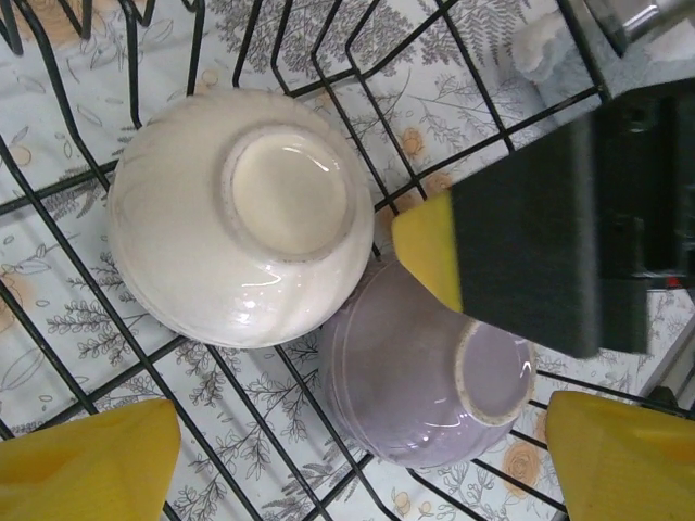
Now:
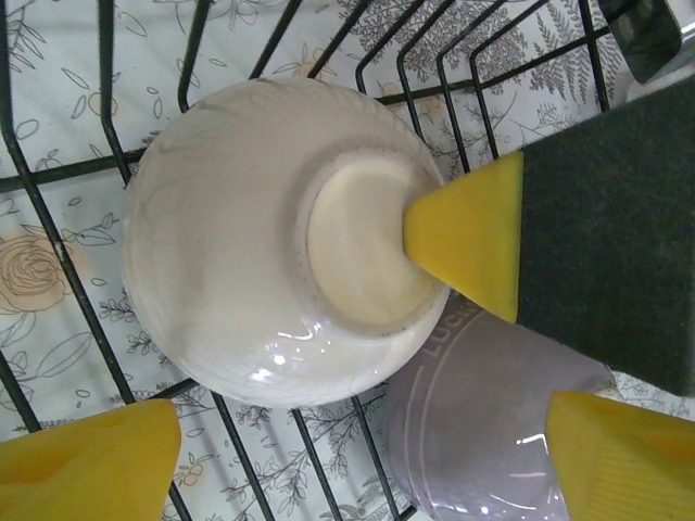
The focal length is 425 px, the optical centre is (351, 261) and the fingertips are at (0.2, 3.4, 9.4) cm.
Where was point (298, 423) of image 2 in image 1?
[244, 402]
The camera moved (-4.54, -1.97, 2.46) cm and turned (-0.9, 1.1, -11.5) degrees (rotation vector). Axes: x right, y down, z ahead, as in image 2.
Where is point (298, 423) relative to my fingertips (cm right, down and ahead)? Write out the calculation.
In image 1: (244, 402)
Lens distortion: small
With the camera's turn undone = (244, 402) rotated by (0.9, -1.1, 11.5) degrees = (210, 370)
Parallax in x = 210 − 298 = -88 px
Pixels from centre = 210 − 351 = -141 px
Depth = (focal length × move right − pixels from centre × move ahead) ÷ parallax = (425 × (-4.54) − (-141) × 2.46) ÷ (-88) = (-1929.5 − (-346.86)) ÷ (-88) = -1582.64 ÷ (-88) = 18.0 cm
Right of the camera = (x − centre x) × depth ÷ focal length = (298 − 351) × 18.0 ÷ 425 = -2.2 cm
Down from the camera = (y − centre y) × depth ÷ focal length = (423 − 261) × 18.0 ÷ 425 = 6.9 cm
From the fingertips = (right, down, depth) − fingertips = (-2.2, 6.9, 18.0) − (0.2, 3.4, 9.4) = (-2.4, 3.5, 8.6) cm
Between the fingers? no
